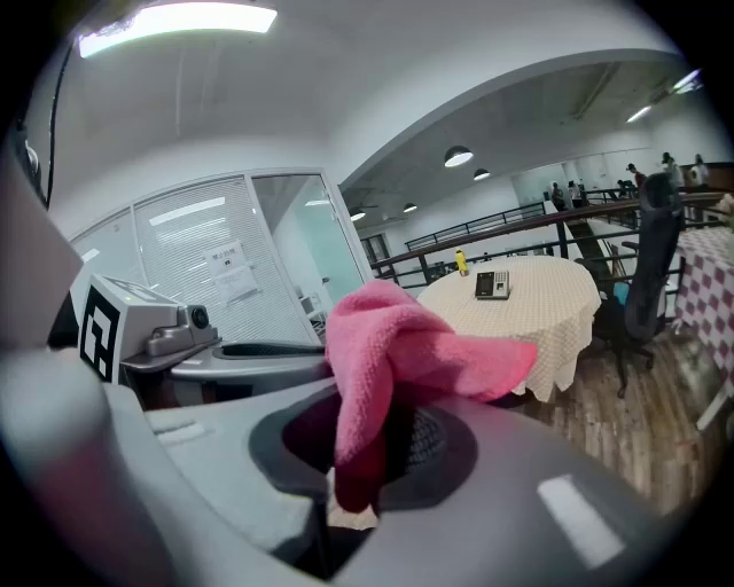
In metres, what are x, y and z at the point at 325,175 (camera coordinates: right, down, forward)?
(-0.617, -1.687, 2.176)

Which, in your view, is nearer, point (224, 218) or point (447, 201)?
point (224, 218)

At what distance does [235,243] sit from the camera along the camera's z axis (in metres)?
1.430

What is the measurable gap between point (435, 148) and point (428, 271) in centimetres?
489.1

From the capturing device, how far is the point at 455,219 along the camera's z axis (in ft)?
22.281

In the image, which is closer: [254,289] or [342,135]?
[254,289]

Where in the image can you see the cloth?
(395, 343)

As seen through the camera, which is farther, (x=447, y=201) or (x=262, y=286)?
(x=447, y=201)

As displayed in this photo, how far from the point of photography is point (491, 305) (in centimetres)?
73.1

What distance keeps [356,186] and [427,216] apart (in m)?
3.776

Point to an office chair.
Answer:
(649, 265)

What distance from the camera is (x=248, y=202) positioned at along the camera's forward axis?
151.0 cm

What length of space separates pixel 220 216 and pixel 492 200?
8202mm

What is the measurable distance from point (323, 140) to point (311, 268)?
2.324m

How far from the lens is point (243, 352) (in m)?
0.129

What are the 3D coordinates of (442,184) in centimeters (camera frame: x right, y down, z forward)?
(298.8, -441.5, 600.9)

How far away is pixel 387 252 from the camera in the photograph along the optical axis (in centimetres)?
825.1

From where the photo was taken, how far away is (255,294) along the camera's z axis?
153.9 cm

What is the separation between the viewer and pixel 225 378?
0.282 ft
